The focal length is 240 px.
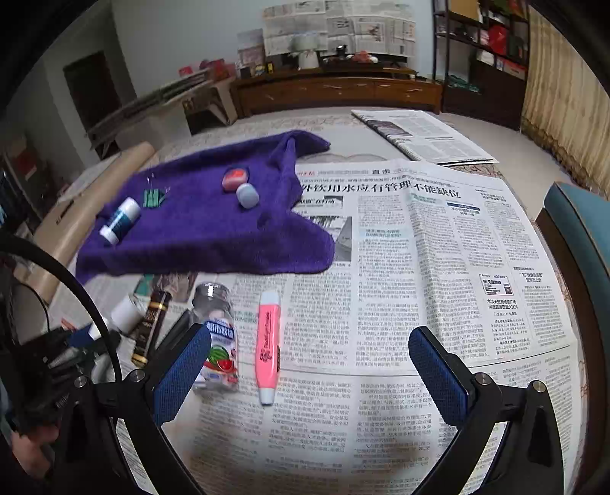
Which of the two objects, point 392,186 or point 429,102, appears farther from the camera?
point 429,102

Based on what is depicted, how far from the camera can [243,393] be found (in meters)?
0.15

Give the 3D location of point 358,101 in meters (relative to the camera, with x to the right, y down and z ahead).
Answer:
(0.413, -1.334, 1.621)

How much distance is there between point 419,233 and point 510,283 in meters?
0.11

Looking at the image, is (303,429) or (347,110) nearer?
(303,429)

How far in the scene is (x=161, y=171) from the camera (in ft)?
1.13

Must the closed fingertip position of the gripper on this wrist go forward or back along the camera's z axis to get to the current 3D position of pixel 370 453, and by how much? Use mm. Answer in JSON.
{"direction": "back", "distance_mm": 19}

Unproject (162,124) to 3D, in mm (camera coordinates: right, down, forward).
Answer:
(-943, -872, 1104)

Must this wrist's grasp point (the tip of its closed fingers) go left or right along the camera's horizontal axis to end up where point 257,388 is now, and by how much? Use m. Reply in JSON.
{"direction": "left", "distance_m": 0.038}

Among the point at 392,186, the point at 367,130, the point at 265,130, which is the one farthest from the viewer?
the point at 265,130

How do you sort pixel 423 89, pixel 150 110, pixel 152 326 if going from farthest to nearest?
pixel 423 89 > pixel 150 110 > pixel 152 326

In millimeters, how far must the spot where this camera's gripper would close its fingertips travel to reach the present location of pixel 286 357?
50

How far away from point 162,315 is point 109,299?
113 mm

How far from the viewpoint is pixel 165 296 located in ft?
0.64

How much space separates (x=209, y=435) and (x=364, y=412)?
0.368 ft

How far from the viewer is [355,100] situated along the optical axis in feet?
5.31

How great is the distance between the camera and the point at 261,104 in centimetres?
170.7

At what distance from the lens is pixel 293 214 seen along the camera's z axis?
0.20m

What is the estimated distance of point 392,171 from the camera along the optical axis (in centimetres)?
27.8

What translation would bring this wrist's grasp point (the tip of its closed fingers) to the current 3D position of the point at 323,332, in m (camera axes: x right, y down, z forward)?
(0.009, 0.018, 0.040)

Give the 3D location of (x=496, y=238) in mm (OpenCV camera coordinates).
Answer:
(206, -24, 198)

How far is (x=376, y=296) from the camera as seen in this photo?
0.597 feet

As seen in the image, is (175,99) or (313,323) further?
(175,99)

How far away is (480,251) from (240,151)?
0.35 meters

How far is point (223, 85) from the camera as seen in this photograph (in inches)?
59.63

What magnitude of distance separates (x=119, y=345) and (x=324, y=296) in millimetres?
218

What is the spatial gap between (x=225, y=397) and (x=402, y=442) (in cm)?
12.9
